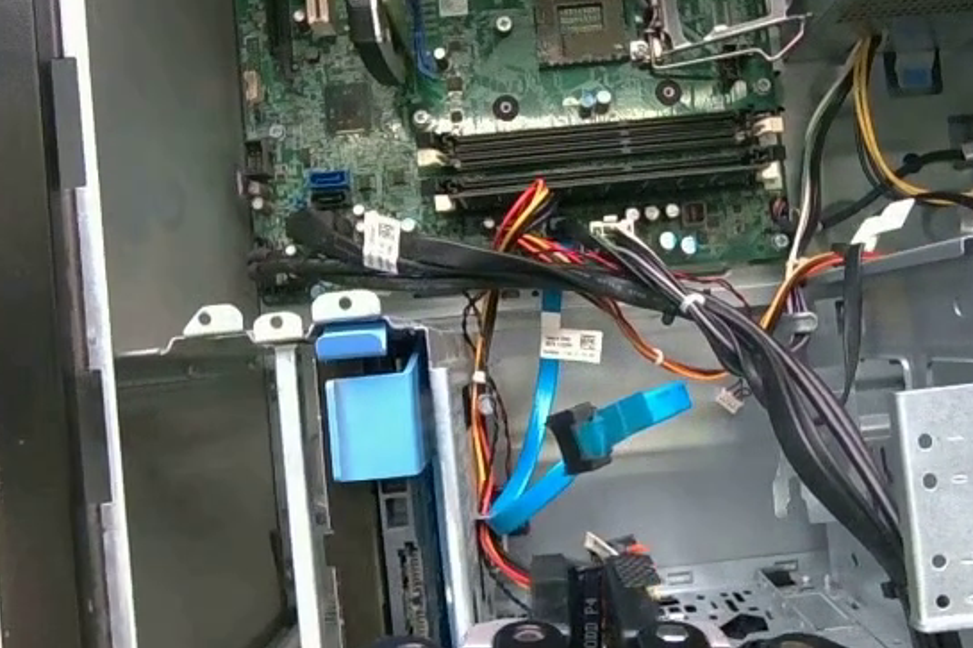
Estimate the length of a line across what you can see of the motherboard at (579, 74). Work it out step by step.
True size ≈ 24.4 cm
Endpoints: (241, 74), (775, 74)
Apparent size = 775 - 241 = 534 px
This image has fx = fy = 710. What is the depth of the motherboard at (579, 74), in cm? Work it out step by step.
Depth = focal length · true size / apparent size = 710 · 24.4 / 534 = 32.4 cm
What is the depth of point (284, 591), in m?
0.318
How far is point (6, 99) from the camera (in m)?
0.164
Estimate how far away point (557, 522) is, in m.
0.335
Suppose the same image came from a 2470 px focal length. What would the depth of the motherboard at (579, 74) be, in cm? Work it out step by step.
Depth = focal length · true size / apparent size = 2470 · 24.4 / 534 = 112.9 cm
